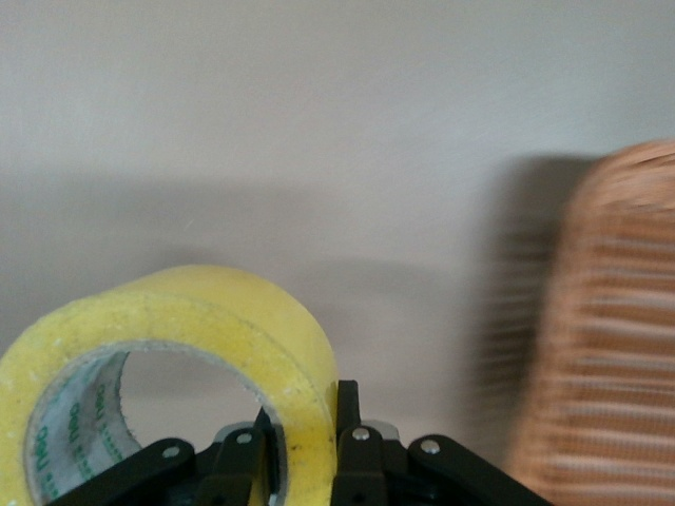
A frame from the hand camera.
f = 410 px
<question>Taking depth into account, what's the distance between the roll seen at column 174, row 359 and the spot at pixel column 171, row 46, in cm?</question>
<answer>approximately 20.7 centimeters</answer>
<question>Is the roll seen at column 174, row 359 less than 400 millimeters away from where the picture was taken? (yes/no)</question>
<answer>yes</answer>
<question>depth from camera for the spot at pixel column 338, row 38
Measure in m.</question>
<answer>approximately 0.251 meters</answer>
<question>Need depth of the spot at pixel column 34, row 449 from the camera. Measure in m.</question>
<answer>approximately 0.117 meters</answer>
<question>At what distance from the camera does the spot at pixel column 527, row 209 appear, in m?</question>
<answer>approximately 0.270 meters</answer>
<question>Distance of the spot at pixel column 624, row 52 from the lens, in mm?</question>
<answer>approximately 257 millimeters</answer>
